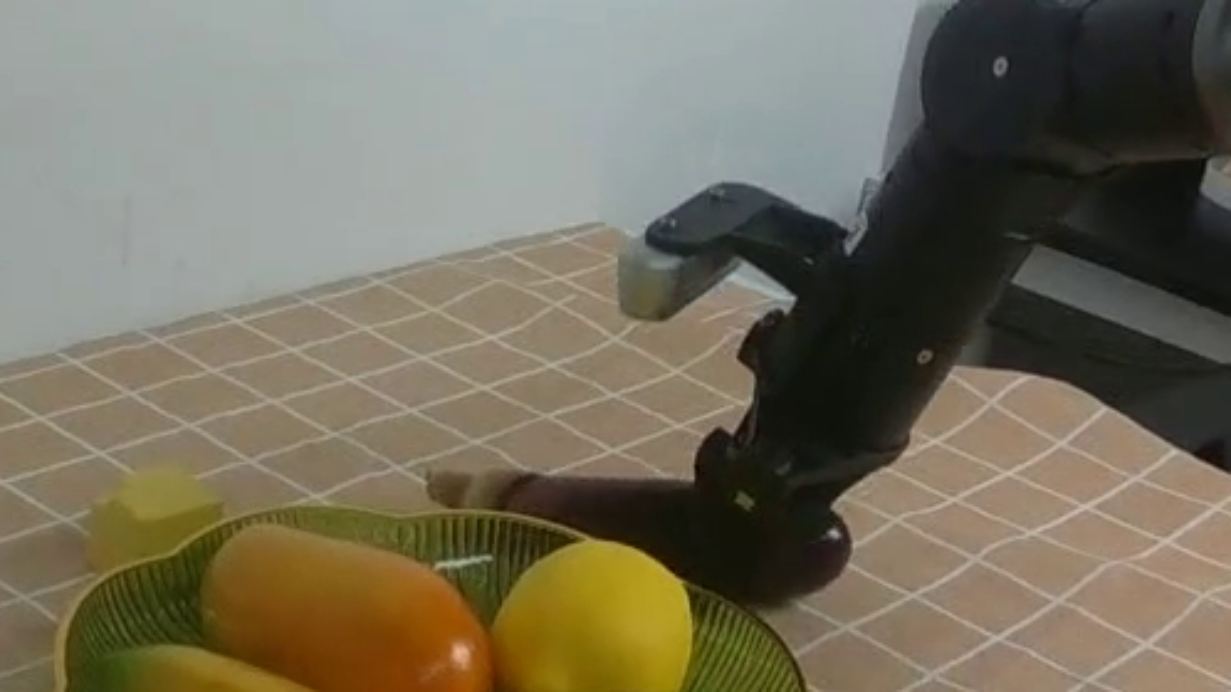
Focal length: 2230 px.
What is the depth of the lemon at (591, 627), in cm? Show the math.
Physical size ~ 6.6 cm
Opposite edges: (492, 649), (690, 607)
Apparent size = sqrt((690 - 492)**2 + (649 - 607)**2) = 202 px
Depth = focal length * physical size / apparent size = 2230 * 6.6 / 202 = 72.9 cm
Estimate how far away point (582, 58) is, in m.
1.204
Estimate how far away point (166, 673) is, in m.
0.701
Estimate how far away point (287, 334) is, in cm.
108.7
